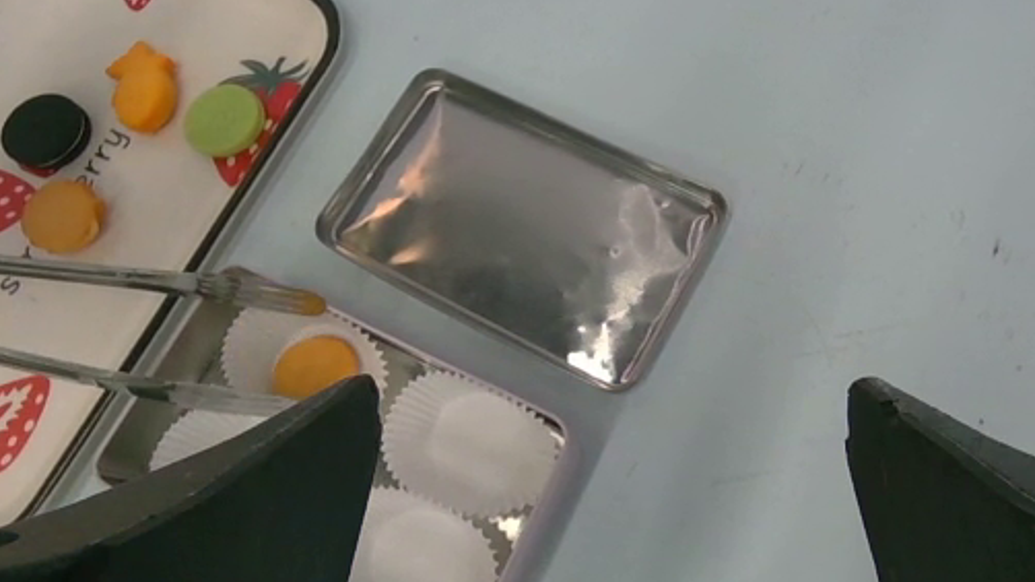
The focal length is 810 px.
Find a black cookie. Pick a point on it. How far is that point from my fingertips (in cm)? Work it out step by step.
Where the fingertips would meet: at (609, 393), depth ≈ 14.9 cm
Black cookie: at (44, 133), depth ≈ 45.6 cm
Forward = object depth - fingertip depth = 45.6 - 14.9 = 30.7 cm
Right of the fingertips ≈ -32.6 cm
Down from the fingertips ≈ -11.4 cm
Distance = √(forward² + right² + down²) = √(30.7² + (-32.6)² + (-11.4)²) = 46.2 cm
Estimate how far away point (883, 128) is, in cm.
42.7
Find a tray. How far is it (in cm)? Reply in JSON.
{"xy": [71, 29], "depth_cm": 49.0}
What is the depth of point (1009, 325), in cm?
38.9
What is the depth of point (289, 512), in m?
0.11
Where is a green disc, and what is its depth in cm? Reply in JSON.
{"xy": [227, 116], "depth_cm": 45.3}
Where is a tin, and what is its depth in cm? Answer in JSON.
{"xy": [532, 514], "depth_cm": 35.1}
